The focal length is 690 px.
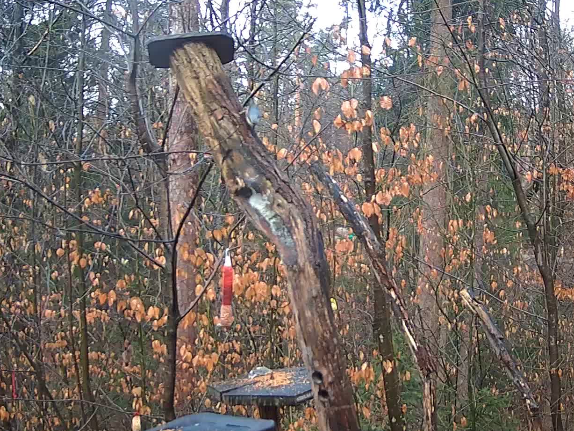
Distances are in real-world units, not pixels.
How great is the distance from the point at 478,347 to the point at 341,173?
2820mm

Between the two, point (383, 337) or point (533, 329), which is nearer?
point (383, 337)

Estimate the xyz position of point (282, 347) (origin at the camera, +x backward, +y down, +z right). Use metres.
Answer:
(-8.40, 1.59, -0.05)

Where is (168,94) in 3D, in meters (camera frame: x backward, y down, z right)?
(-7.13, -1.23, -1.20)

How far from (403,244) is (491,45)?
2.41 meters

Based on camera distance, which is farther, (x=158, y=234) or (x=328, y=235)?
(x=328, y=235)

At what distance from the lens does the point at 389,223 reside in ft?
26.5

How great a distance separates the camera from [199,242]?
24.2ft

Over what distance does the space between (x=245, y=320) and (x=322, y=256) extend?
16.2ft

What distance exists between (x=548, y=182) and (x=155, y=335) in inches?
208

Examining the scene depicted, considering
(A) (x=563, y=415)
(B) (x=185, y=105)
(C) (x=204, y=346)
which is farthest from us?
(A) (x=563, y=415)

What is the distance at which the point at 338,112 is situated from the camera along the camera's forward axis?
9.16m

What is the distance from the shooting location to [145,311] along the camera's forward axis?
796cm

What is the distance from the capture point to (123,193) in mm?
5302

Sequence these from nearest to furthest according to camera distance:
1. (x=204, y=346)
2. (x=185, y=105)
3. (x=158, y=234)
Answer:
(x=158, y=234) → (x=185, y=105) → (x=204, y=346)

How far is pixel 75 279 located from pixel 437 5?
5.35 metres

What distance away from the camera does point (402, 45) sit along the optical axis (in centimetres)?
894

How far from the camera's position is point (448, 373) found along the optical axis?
819 centimetres

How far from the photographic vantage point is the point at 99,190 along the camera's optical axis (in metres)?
7.40

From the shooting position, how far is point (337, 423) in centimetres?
312

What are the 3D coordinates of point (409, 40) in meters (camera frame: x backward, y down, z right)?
(-8.37, -2.13, 1.49)

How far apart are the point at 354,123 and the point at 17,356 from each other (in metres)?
4.97

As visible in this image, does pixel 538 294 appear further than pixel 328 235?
Yes
